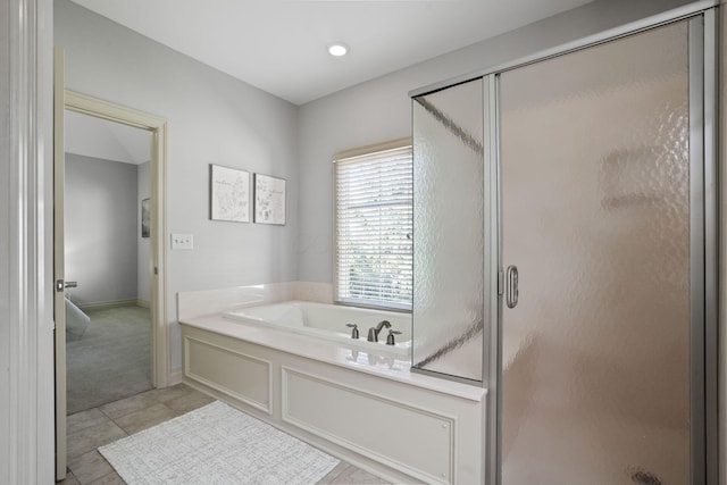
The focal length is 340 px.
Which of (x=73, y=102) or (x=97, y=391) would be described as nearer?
(x=73, y=102)

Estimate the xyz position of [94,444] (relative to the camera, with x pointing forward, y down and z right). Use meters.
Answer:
(1.86, 1.11, -1.47)

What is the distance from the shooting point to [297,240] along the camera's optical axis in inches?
144

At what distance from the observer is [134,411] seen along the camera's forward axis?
7.27ft

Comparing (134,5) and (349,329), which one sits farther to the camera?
(349,329)

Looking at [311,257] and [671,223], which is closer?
[671,223]

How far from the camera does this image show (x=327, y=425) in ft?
5.86

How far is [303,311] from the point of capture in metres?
3.30

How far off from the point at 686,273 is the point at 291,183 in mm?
3171

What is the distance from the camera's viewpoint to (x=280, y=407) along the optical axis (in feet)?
6.55

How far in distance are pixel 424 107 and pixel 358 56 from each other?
1354mm

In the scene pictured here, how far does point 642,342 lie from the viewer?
1.17 metres

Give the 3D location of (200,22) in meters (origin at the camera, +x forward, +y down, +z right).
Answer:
(2.30, -1.50, -1.11)

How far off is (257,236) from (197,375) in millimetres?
1291

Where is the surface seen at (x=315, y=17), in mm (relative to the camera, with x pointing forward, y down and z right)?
(2266, -1502, -322)

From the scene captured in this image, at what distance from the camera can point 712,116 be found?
104 cm

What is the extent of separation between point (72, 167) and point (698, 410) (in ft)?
23.2

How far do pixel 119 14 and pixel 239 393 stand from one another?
2613 mm

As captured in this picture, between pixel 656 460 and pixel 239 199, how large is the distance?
3.09m

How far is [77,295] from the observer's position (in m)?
5.18

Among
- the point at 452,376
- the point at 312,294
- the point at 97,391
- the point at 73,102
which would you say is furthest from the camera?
the point at 312,294

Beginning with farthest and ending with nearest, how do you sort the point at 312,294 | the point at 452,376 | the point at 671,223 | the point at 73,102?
the point at 312,294
the point at 73,102
the point at 452,376
the point at 671,223

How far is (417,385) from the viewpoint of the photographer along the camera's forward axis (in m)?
1.49
